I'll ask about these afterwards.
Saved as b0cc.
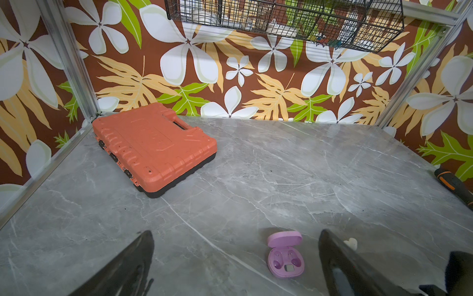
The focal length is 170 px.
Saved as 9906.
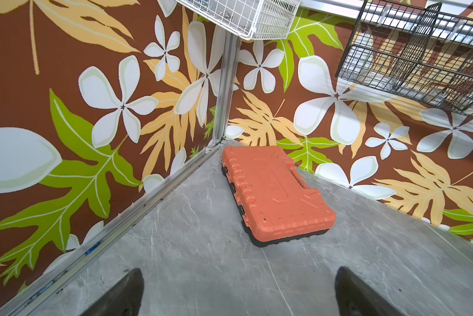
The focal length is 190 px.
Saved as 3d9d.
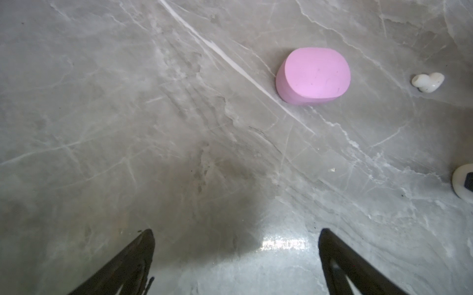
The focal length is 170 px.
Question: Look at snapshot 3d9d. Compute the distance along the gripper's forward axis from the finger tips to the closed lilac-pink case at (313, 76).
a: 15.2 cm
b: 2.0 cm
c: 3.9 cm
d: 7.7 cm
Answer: d

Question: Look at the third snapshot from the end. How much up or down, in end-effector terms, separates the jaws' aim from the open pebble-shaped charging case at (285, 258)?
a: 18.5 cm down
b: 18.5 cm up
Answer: a

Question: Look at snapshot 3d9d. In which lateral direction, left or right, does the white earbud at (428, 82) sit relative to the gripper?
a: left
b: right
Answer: b

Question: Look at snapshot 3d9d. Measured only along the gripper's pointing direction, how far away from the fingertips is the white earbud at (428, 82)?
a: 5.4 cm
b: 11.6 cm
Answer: b

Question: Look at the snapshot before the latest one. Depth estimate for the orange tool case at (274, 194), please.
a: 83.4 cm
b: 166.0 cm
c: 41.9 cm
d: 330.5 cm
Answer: c

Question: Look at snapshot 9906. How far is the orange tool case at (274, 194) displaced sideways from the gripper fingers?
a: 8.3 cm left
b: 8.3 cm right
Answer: b

